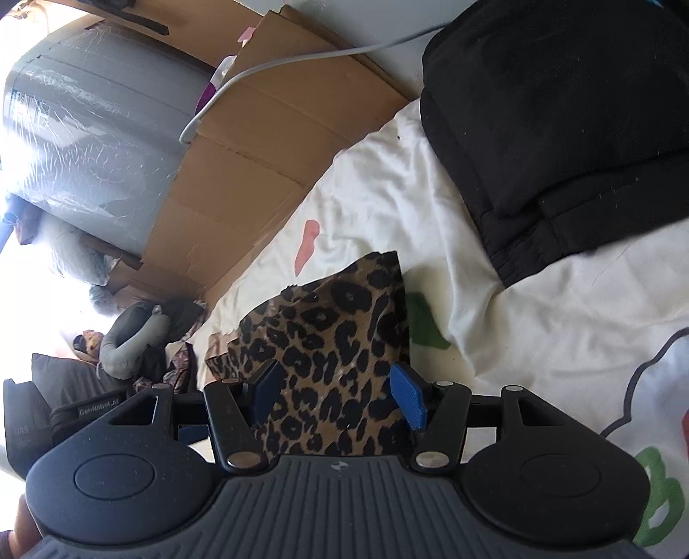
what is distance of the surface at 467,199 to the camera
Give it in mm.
210 mm
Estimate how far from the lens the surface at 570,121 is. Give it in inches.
5 in
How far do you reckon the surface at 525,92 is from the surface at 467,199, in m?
0.09 m
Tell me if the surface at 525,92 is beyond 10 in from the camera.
no
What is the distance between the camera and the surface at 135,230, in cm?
70 cm
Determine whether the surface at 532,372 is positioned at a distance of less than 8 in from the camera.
yes
